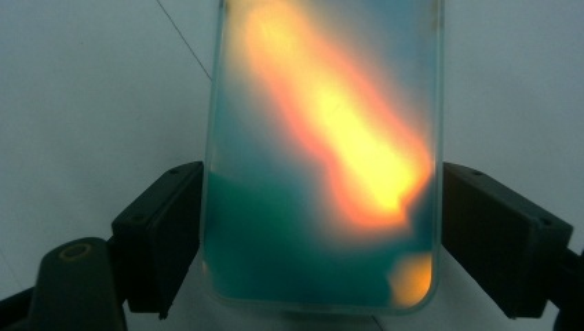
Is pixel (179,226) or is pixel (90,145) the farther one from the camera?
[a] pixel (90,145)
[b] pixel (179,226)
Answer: a
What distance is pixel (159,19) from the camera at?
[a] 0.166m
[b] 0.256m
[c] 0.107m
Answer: c
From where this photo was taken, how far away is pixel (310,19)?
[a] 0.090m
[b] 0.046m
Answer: a
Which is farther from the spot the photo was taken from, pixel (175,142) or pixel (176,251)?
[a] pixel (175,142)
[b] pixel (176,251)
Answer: a
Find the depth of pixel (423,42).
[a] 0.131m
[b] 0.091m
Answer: b
